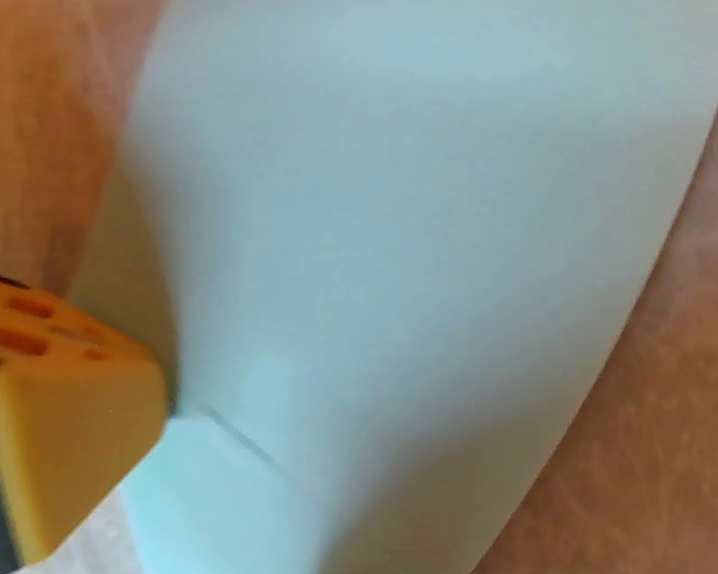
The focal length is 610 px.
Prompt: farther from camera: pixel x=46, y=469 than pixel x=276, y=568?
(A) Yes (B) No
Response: B

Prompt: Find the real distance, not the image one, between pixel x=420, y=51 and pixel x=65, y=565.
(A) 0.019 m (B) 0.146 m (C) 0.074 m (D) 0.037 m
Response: B

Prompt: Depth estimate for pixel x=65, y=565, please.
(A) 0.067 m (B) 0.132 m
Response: B

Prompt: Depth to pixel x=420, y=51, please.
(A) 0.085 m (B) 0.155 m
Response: A

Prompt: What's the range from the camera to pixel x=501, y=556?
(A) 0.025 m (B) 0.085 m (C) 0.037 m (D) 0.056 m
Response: B

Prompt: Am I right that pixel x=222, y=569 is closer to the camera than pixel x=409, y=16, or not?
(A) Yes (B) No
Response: B

